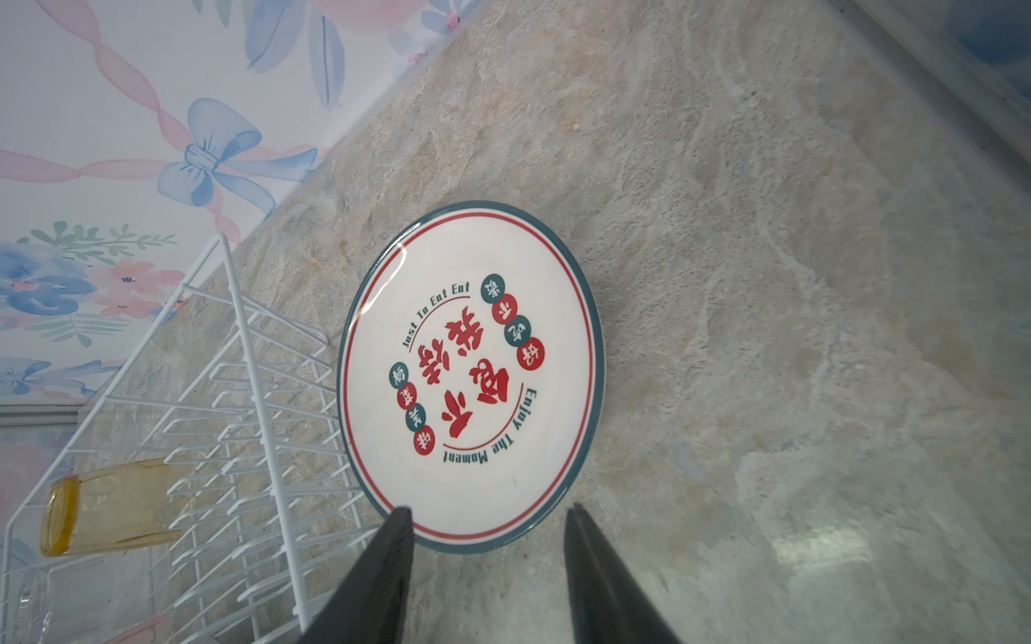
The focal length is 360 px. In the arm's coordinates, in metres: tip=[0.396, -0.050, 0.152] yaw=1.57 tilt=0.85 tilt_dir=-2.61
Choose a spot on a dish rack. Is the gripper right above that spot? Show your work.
Dish rack: at (309, 524)
Spot straight below the gripper: (580, 475)
Error right in the picture ≈ -0.262 m
Error up in the picture ≈ -0.063 m
Picture right, in the arm's axes = (cos(yaw), sin(yaw)) = (cos(1.57), sin(1.57)) = (0.001, 1.000)
Picture up, in the arm's axes = (-sin(yaw), cos(yaw)) = (-1.000, 0.001)
Move = error right · picture right + error up · picture up = -0.262 · (0.001, 1.000) + (-0.063) · (-1.000, 0.001) = (0.063, -0.262) m
Target = tip + move = (0.396, -0.050) + (0.063, -0.262) = (0.459, -0.312) m
Distance to move = √(0.063² + (-0.262)²) = 0.269 m
Lined up (within 0.02 m)? 0.269 ≥ 0.02, so no
